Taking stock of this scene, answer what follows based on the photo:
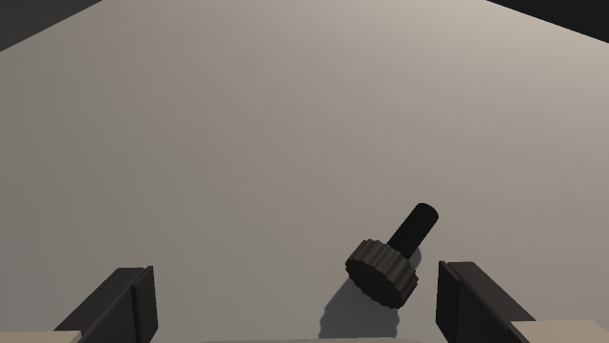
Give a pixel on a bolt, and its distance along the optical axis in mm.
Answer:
(387, 265), 204 mm

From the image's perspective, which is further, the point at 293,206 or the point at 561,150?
the point at 561,150

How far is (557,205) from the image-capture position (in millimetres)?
276

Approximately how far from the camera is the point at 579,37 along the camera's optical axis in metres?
0.400

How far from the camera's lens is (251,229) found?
256mm

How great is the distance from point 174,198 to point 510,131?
0.265m

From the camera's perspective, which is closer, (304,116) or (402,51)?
(304,116)

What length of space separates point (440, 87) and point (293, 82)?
0.129 meters

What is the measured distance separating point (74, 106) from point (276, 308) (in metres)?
0.233

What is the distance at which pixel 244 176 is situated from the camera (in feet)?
0.922

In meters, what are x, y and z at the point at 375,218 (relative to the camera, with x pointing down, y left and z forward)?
(0.032, -0.048, 0.264)

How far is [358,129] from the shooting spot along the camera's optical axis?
313 mm

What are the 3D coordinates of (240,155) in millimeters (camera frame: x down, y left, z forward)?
(-12, 48, 292)

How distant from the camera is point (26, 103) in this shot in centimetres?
31.7

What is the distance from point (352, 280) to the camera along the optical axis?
23.8 centimetres

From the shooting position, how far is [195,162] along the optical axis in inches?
11.30

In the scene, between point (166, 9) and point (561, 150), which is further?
point (166, 9)

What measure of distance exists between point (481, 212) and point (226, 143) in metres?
0.190
